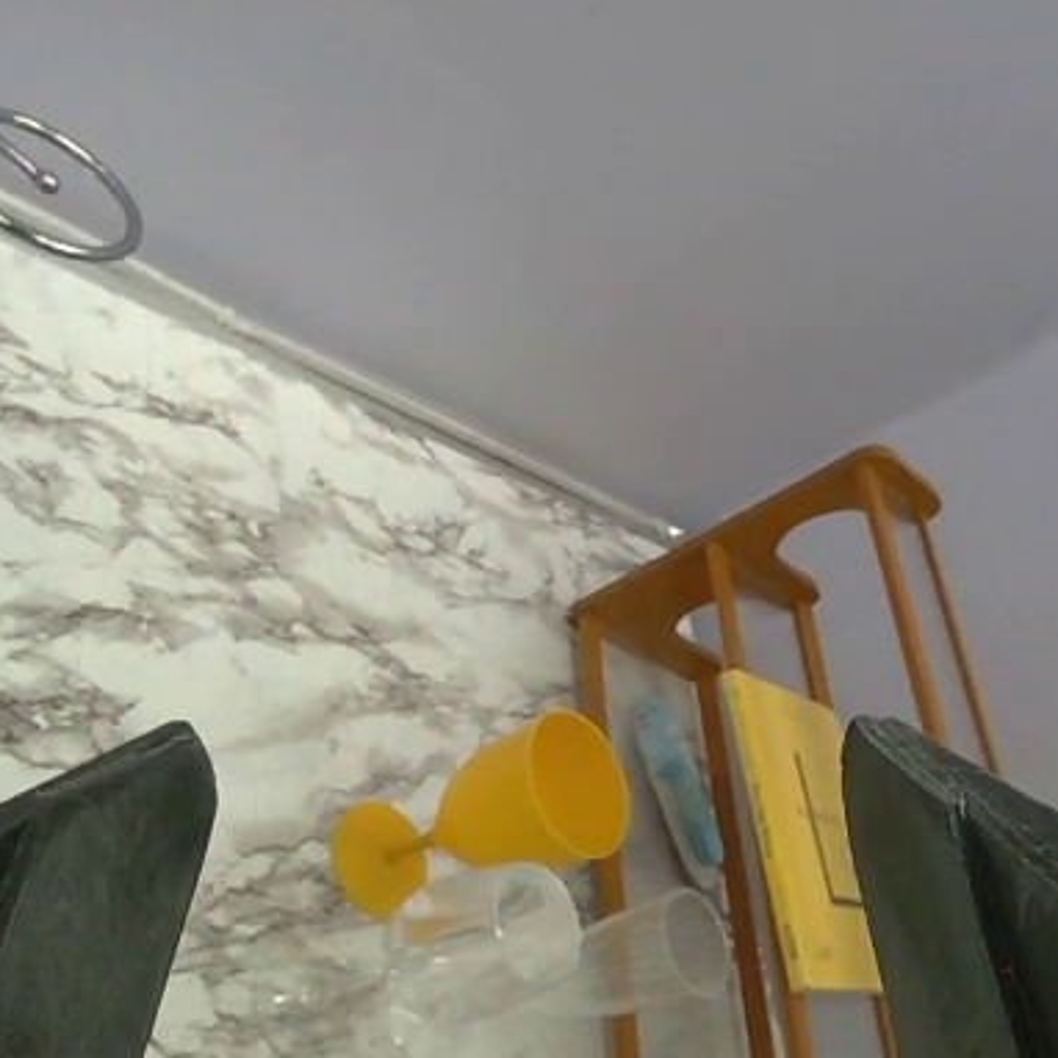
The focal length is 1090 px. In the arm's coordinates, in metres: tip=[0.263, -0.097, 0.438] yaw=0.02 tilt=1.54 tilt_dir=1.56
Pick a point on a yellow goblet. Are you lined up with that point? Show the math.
Yellow goblet: pixel (497, 826)
Where the gripper would land if lowered straight down: left of the picture
Error right in the picture ≈ 0.267 m
Error up in the picture ≈ 0.181 m
Picture right, in the arm's axes = (cos(yaw), sin(yaw)) = (cos(0.02), sin(0.02)) = (1.000, 0.020)
Picture up, in the arm's axes = (-sin(yaw), cos(yaw)) = (-0.020, 1.000)
Move = error right × picture right + error up × picture up = 0.267 × (1.000, 0.020) + 0.181 × (-0.020, 1.000) = (0.263, 0.186) m
New position = tip + move = (0.263, -0.097) + (0.263, 0.186) = (0.526, 0.089) m
Length of the move = √(0.263² + 0.186²) = 0.322 m
Lined up (within 0.02 m)? 0.322 ≥ 0.02, so no
